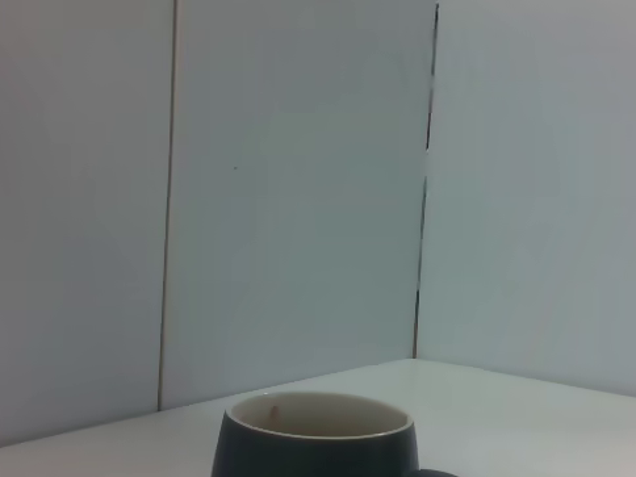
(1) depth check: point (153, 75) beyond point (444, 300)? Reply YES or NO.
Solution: NO
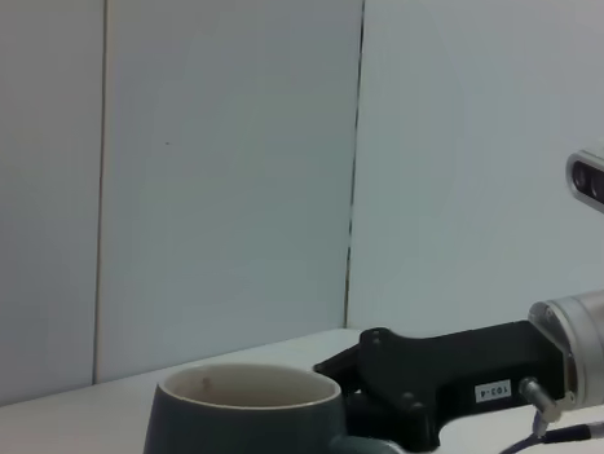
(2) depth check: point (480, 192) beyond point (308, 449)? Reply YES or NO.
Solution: YES
